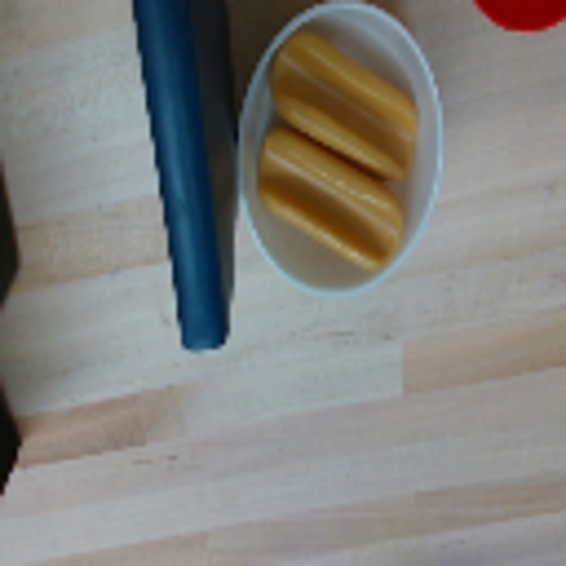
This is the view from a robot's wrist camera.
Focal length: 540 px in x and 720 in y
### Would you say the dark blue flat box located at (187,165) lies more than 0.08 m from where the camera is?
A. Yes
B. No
A. Yes

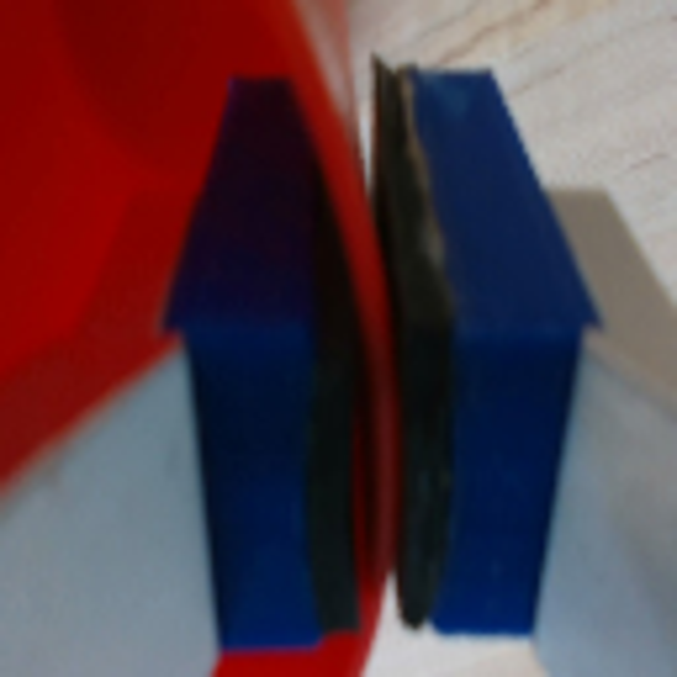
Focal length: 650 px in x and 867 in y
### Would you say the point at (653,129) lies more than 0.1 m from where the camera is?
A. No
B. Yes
B. Yes

